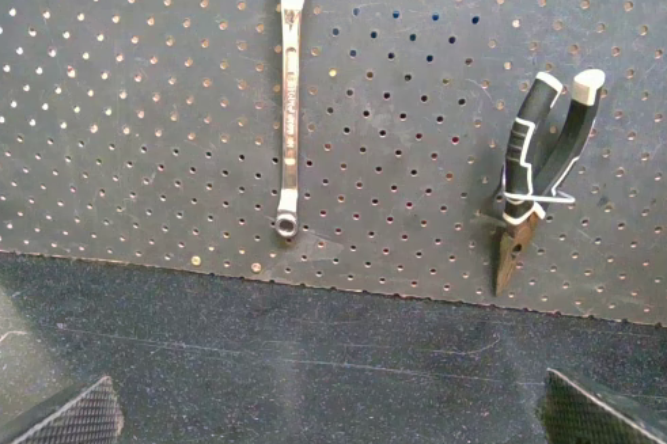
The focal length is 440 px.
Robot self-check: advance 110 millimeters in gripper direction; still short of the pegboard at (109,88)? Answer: Yes
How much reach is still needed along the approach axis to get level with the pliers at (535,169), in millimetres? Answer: 226 millimeters
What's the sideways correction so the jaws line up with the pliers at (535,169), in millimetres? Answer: 133 millimeters to the right
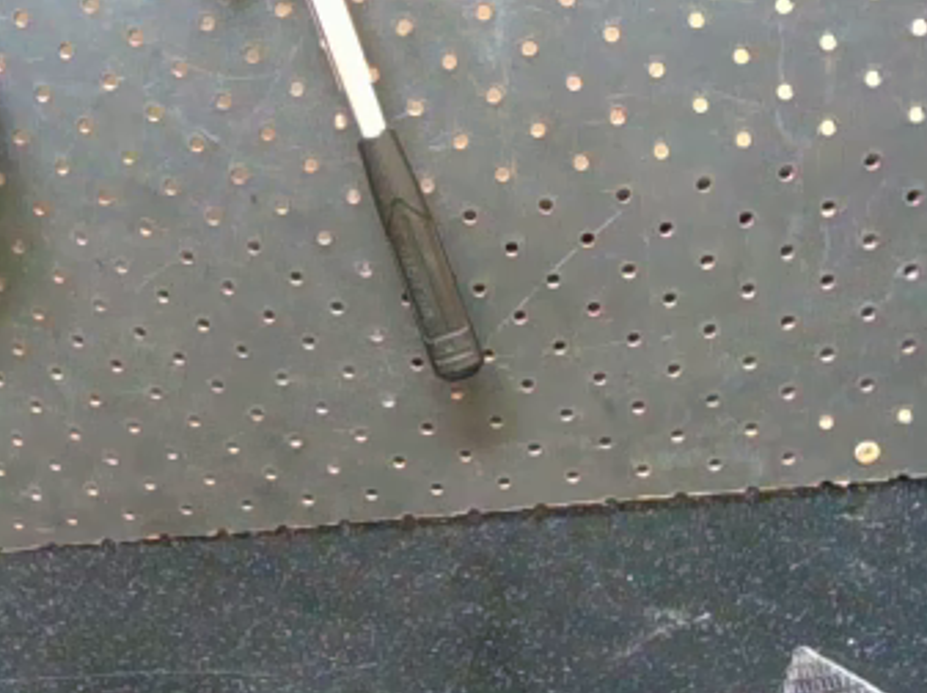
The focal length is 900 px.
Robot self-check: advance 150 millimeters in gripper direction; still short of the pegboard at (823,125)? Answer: Yes
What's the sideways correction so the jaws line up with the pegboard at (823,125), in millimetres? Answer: 140 millimeters to the right
